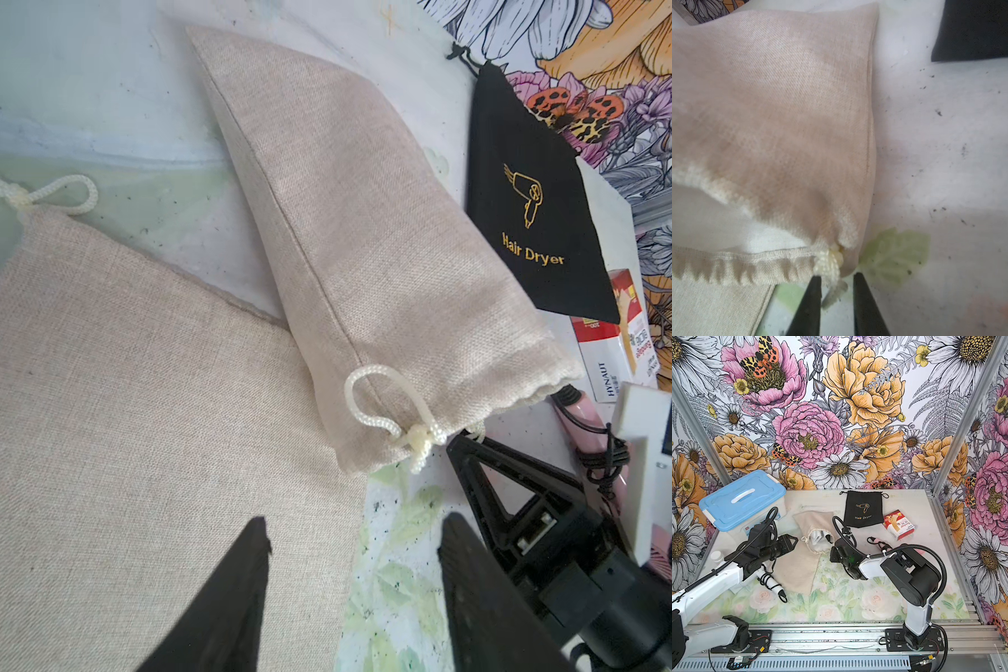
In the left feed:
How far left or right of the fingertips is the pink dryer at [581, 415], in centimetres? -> right 22.7
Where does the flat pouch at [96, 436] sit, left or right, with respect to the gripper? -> left
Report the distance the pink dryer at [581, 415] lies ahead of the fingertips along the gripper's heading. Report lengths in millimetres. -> 243
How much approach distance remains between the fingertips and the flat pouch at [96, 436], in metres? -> 0.066
